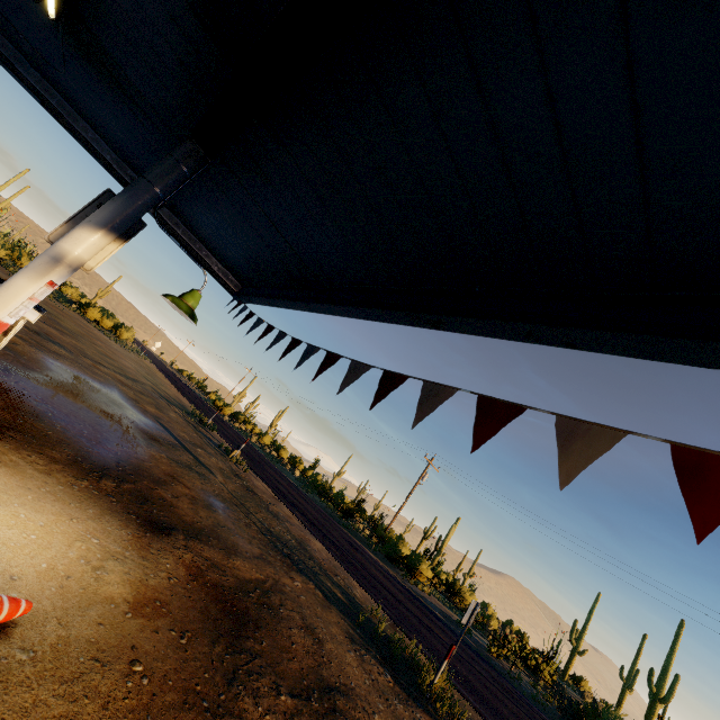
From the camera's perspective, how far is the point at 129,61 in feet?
12.5

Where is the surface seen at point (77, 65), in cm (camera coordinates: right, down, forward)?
(-365, -379, 464)

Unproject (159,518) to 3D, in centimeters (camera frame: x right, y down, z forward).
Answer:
(-326, 256, 584)

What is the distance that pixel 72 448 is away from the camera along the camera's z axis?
6.14 m

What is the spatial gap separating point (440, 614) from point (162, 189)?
22160 mm

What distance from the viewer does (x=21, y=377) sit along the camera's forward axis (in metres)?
7.48

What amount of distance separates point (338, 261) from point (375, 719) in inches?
233

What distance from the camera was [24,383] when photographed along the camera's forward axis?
23.9 ft

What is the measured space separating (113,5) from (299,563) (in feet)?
32.6

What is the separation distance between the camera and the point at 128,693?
2799 millimetres

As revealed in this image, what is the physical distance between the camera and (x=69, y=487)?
16.1ft

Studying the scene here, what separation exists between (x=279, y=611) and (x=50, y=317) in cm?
2085

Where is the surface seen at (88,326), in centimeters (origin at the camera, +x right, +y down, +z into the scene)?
(-2291, -280, 3036)

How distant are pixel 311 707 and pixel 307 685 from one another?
1.23ft

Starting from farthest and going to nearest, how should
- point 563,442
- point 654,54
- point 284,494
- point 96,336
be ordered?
point 96,336, point 284,494, point 563,442, point 654,54

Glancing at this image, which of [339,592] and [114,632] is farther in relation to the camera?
[339,592]

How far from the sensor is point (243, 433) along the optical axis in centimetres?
4206

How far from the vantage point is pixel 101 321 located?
37.6 meters

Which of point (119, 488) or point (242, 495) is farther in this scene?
point (242, 495)

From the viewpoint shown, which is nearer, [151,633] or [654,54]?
[654,54]

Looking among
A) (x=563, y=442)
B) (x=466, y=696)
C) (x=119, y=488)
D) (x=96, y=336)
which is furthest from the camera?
(x=96, y=336)

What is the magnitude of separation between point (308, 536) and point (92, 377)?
927 cm

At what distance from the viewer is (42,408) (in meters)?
6.77
